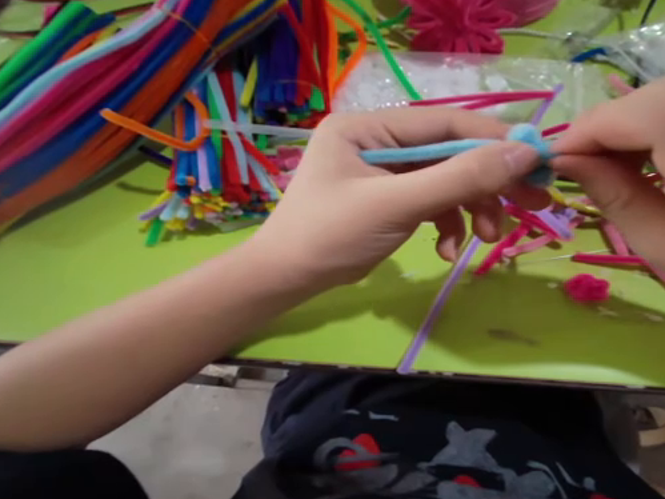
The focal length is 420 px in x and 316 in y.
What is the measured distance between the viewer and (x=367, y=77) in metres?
0.36

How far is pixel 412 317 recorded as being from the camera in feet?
0.78

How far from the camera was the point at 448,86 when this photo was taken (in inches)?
13.87

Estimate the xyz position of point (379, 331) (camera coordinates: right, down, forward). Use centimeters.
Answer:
(2.7, 6.3, 23.8)

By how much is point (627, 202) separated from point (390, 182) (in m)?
0.08

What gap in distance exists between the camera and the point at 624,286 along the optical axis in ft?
0.74

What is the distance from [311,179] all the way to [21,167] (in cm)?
25.2

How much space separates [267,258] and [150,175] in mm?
233

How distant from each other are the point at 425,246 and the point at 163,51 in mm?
248

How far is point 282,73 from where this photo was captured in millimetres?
346

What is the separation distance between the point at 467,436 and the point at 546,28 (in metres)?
0.47

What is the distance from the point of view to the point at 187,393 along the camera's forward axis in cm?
111.5

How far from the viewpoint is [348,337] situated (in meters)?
0.24

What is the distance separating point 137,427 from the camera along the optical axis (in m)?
1.08

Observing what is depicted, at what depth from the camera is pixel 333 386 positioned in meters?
0.40

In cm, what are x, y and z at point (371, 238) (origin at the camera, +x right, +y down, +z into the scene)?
(1.5, -0.5, 15.6)

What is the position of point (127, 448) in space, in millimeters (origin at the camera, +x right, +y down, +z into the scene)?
(-499, 644, 1028)
